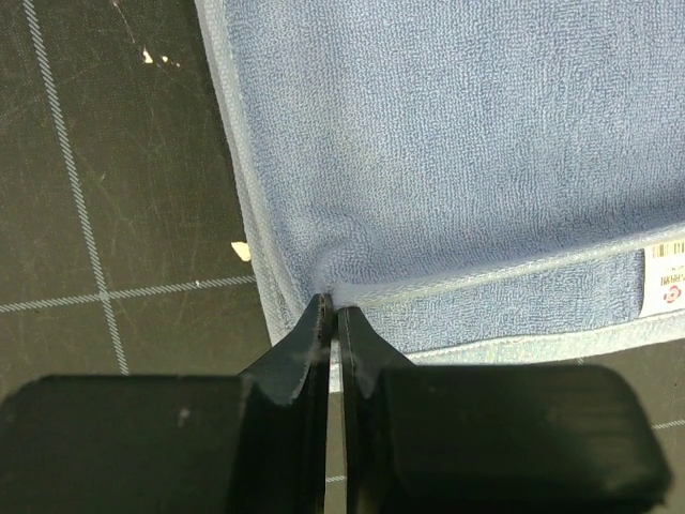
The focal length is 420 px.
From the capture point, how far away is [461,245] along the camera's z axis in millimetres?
175

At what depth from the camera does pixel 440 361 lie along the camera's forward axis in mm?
189

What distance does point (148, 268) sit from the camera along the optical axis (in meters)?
0.167

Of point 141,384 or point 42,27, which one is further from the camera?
point 42,27

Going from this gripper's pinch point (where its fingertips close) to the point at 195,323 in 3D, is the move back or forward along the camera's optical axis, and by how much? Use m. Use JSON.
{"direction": "forward", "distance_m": 0.026}

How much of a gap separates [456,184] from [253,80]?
86 mm

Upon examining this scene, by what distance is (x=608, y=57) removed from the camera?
15.9cm

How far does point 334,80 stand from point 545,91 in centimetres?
8.2

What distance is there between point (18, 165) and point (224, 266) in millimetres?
81

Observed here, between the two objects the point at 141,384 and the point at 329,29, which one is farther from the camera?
the point at 329,29

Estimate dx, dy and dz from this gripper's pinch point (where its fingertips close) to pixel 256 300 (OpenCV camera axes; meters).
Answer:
(-0.033, -0.001, 0.027)

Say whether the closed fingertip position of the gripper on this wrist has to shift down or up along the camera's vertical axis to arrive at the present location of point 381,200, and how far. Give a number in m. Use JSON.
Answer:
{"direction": "up", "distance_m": 0.041}

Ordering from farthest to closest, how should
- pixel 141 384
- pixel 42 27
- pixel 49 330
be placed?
pixel 49 330, pixel 42 27, pixel 141 384

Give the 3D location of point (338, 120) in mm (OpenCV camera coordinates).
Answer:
(-2, -51, 155)

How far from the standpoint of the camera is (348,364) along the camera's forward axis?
8.9 cm

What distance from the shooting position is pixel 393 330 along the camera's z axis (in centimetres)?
18.2

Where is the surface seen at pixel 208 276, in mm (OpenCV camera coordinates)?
(-55, 7, 171)

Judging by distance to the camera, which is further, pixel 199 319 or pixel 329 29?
pixel 199 319

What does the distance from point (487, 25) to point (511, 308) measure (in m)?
0.115

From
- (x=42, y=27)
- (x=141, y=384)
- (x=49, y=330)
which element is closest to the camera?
(x=141, y=384)

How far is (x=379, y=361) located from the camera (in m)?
0.089

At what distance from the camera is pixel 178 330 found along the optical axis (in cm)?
17.6

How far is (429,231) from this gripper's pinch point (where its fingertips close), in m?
0.053

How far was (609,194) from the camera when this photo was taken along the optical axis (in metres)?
0.175

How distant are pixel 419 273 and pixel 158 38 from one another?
0.131 m

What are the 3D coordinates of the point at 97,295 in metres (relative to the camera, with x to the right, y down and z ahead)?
(-0.099, 0.014, 0.168)

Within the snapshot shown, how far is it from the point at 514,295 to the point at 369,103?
102 millimetres
